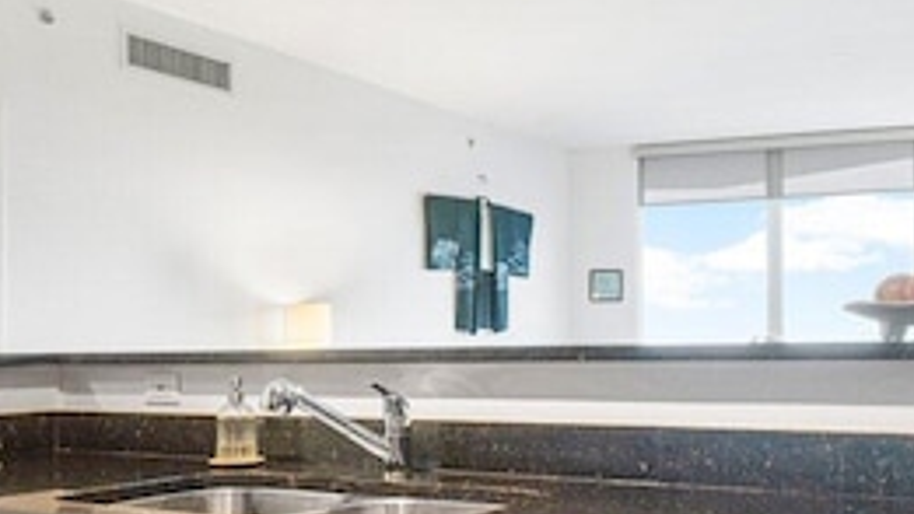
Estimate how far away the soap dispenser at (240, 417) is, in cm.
213.9
